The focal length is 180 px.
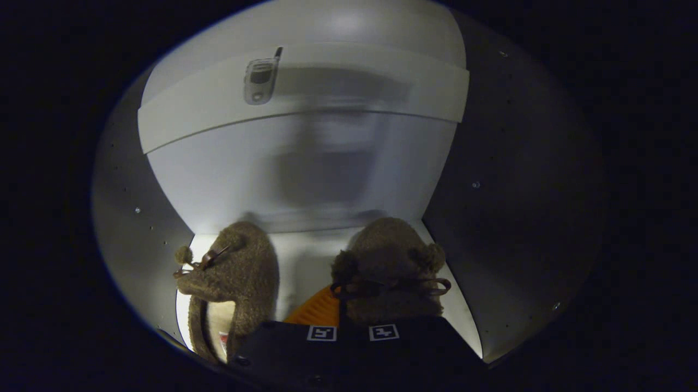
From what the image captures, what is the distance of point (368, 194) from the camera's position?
0.16m

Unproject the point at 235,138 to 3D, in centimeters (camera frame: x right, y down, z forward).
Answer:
(-8.6, -5.5, 10.3)

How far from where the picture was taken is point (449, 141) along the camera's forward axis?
0.14 meters

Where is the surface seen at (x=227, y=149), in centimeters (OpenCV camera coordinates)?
(-9.7, -4.7, 10.7)

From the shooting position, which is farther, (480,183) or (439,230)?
(439,230)

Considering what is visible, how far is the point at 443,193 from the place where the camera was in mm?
162

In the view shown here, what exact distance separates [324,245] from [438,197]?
130mm

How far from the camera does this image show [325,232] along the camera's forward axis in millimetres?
188

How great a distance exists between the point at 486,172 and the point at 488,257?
7.6cm

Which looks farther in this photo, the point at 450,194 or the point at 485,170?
the point at 450,194

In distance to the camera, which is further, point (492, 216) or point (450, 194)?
point (450, 194)

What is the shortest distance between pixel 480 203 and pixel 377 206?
3.87 inches

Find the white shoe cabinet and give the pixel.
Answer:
(305, 169)

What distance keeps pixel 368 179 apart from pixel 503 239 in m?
0.12

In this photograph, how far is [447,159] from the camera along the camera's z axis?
0.15 m

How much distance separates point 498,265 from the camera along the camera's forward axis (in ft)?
0.31

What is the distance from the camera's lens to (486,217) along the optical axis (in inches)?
4.27

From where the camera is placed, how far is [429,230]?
19.3 cm
